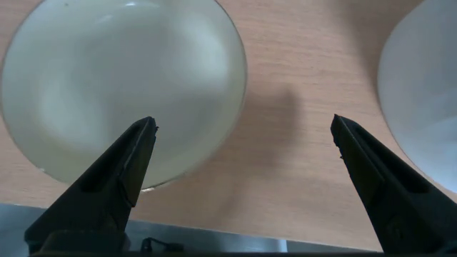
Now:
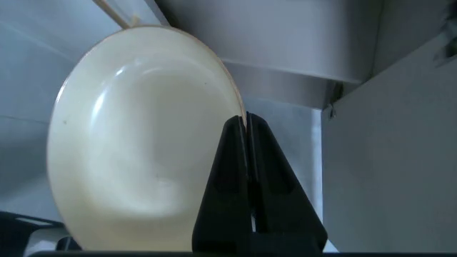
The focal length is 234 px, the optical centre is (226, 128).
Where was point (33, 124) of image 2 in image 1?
out of view
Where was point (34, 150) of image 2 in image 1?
out of view
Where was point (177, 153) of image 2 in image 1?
out of view
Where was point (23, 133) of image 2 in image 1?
out of view
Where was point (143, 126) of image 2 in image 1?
out of view
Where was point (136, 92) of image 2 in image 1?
out of view
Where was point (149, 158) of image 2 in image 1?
out of view
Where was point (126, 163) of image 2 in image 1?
out of view
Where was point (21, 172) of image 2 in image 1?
out of view
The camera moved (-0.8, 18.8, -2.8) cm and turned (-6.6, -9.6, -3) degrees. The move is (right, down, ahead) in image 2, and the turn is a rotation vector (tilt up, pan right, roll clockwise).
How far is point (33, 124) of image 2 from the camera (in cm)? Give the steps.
In image 1: out of view, so can't triangulate
Estimated depth ≈ 65.8 cm
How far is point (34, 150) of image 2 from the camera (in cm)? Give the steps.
In image 1: out of view, so can't triangulate
Estimated depth ≈ 68.0 cm
